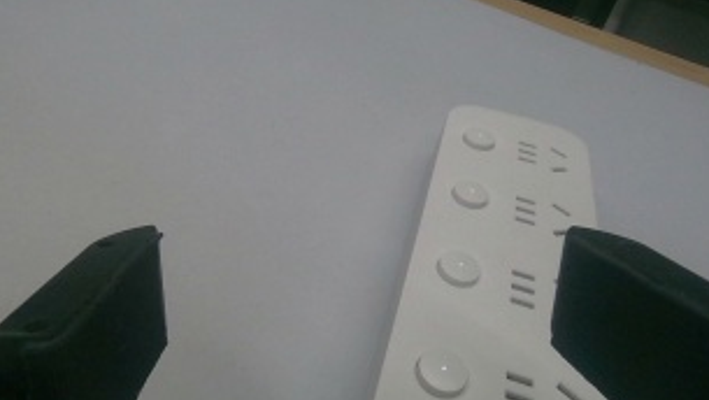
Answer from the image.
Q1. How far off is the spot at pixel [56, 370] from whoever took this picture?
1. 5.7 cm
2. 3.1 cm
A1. 1

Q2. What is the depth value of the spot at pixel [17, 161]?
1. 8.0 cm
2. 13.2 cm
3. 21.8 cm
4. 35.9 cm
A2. 3

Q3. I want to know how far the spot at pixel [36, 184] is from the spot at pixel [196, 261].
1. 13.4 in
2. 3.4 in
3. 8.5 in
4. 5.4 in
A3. 2

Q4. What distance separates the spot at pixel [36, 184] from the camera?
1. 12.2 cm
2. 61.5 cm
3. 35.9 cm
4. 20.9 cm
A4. 4

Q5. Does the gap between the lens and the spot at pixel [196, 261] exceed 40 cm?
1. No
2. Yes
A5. 1

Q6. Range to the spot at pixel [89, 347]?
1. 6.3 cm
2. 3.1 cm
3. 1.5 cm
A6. 1

